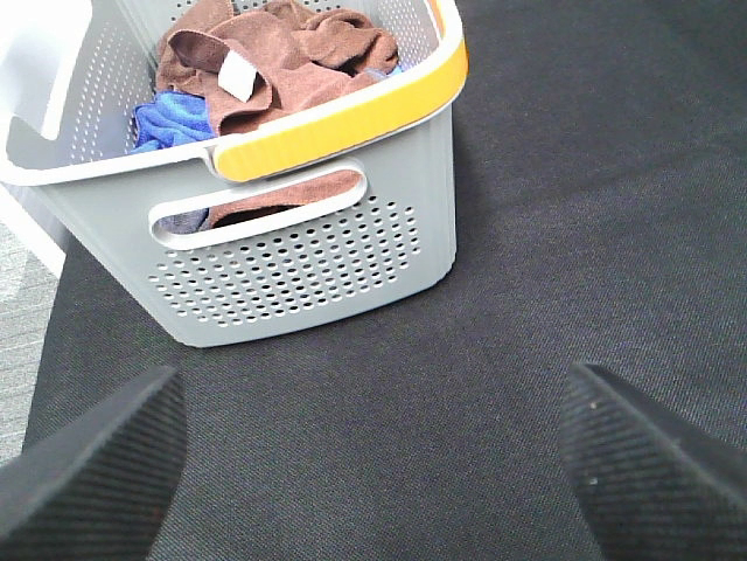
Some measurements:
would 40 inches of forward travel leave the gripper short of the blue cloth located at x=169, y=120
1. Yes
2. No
2. No
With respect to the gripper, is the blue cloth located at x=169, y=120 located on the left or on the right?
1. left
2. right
1. left
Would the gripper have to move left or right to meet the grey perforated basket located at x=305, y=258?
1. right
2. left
2. left
